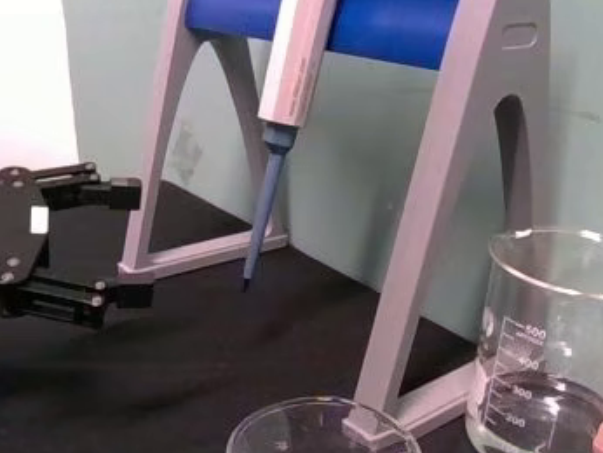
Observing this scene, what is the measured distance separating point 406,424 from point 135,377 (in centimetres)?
17.7

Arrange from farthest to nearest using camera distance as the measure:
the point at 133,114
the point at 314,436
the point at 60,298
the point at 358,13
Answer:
the point at 133,114 > the point at 358,13 > the point at 60,298 > the point at 314,436

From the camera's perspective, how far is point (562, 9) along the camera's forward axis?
408 mm

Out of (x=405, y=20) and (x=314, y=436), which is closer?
(x=314, y=436)

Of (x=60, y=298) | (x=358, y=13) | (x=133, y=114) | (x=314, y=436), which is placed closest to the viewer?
(x=314, y=436)

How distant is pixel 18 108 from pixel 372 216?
0.677m

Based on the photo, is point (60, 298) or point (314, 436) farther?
point (60, 298)

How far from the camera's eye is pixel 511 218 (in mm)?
407

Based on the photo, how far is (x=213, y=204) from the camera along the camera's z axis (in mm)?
774

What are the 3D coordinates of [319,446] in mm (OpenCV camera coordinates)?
(4, 52, 158)

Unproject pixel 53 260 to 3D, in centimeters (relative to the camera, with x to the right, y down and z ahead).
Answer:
(-22.5, 3.1, 61.7)

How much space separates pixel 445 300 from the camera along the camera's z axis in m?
0.518

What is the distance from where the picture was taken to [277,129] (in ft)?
1.340

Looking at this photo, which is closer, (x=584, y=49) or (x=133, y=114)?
(x=584, y=49)

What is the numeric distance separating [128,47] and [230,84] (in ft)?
1.110

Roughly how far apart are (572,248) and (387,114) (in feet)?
0.643

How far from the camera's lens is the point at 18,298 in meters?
0.322

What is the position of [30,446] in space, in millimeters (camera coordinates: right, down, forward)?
(-150, 122, 366)

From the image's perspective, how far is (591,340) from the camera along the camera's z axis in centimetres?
32.6

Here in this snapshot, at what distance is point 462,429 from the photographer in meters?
0.399

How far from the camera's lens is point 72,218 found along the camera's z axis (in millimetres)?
716

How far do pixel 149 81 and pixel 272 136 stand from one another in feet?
1.589

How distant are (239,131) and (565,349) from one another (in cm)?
45.4
